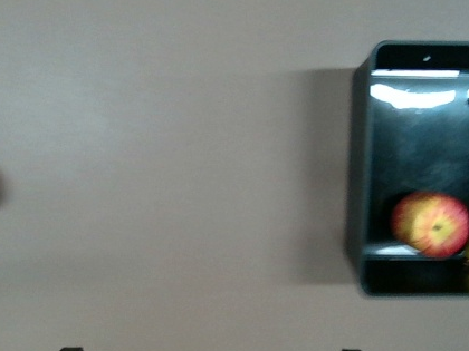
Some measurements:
* **width of the apple at 430,220 in scene:** 8 centimetres.
* **the box at 420,136 camera range:** 49 centimetres.
* **camera range to the apple at 430,220:** 44 centimetres.
* **the apple at 430,220 / the box at 420,136 distance:** 11 centimetres.
